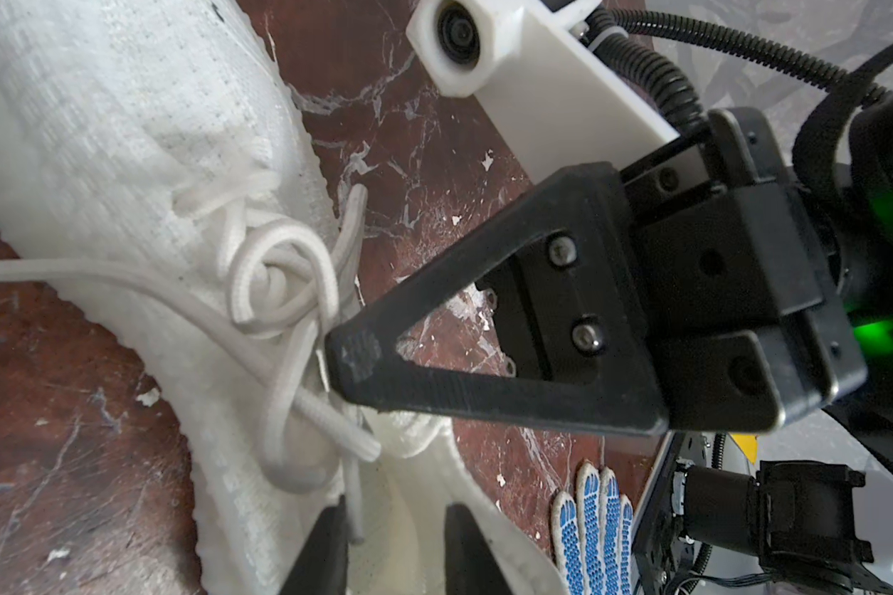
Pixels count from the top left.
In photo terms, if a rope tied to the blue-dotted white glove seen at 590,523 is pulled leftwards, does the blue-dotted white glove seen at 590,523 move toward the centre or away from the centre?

toward the centre

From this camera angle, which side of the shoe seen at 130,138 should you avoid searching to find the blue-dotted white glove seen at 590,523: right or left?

left

